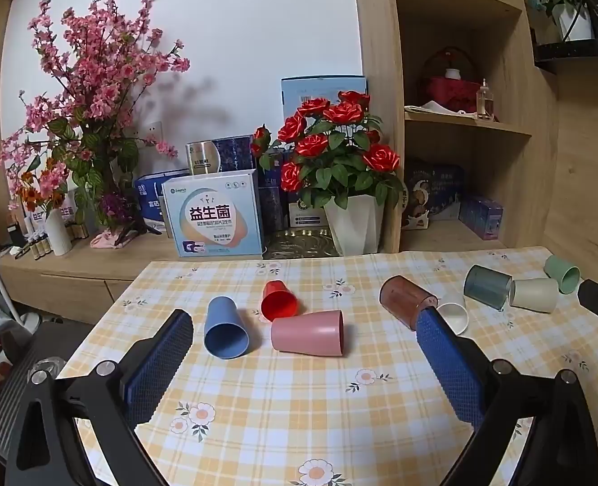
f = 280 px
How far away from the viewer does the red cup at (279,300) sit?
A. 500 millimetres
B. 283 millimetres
A
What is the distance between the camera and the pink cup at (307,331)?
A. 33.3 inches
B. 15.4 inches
B
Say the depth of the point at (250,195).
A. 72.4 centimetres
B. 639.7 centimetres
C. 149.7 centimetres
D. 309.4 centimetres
A
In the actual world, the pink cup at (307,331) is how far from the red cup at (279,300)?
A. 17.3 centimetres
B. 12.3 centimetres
B
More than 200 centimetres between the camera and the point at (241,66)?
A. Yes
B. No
B
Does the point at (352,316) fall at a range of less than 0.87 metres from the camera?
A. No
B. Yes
B
